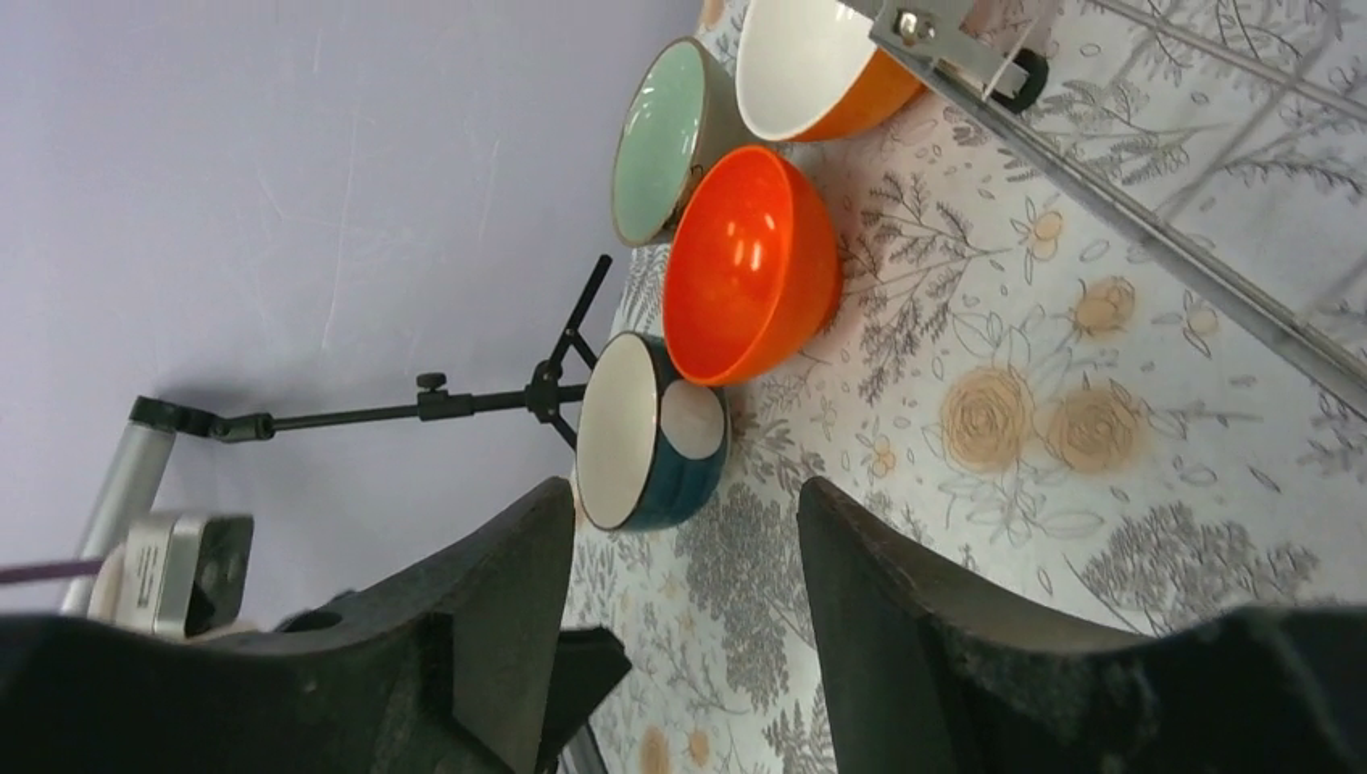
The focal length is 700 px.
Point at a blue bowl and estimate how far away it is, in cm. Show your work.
Location: (634, 387)
Endpoints: (644, 530), (663, 342)
Size in the image = sqrt((663 - 644)^2 + (530 - 342)^2) = 189 px
Real size: about 10.0 cm
Distance from the camera = focal length * real size / size in the image = 700 * 10.0 / 189 = 37.0 cm
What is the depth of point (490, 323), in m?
0.600
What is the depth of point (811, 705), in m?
0.311
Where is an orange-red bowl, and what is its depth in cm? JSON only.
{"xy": [752, 274], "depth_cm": 35.0}
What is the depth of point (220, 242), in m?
0.500
